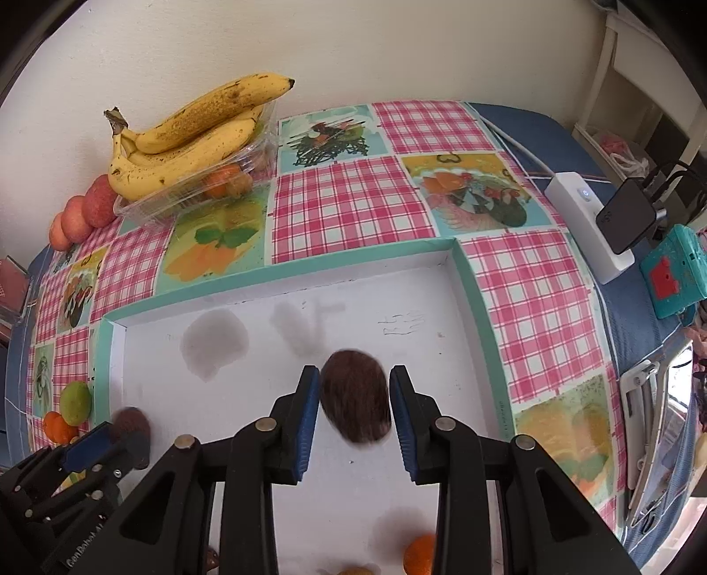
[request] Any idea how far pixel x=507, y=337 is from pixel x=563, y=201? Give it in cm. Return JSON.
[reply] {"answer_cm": 16.0}
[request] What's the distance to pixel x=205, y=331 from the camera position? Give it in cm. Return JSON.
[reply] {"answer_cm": 17.8}
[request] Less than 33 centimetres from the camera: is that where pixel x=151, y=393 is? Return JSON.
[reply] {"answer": true}
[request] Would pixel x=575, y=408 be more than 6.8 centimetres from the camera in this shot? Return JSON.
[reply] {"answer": true}
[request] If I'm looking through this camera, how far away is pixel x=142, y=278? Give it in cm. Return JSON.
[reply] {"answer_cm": 20.6}
